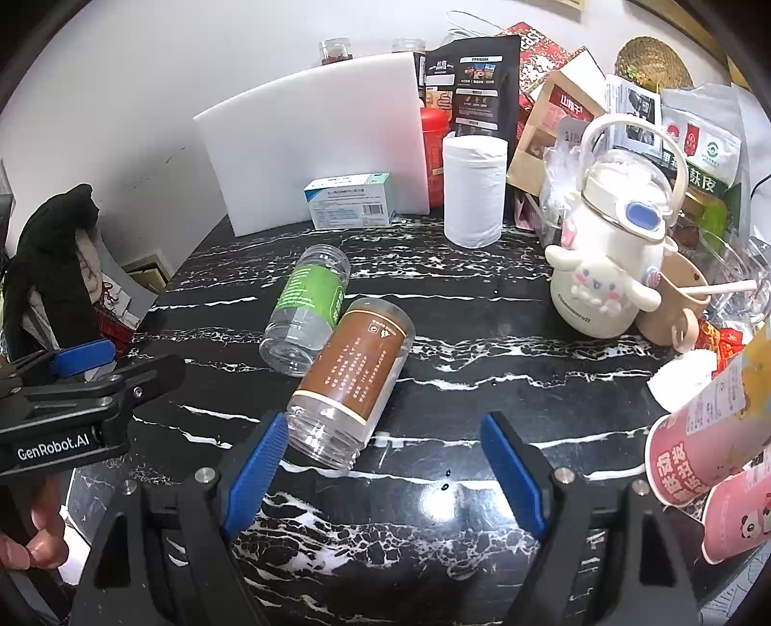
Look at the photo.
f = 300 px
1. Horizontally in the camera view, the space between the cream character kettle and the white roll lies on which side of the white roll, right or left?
Right.
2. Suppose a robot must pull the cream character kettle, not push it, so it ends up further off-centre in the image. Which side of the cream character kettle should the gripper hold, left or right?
Right.
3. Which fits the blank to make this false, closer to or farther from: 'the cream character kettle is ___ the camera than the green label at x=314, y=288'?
Farther from.
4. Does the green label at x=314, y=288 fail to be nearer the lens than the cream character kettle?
Yes.
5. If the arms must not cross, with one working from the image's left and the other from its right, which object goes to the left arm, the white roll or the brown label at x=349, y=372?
The brown label.
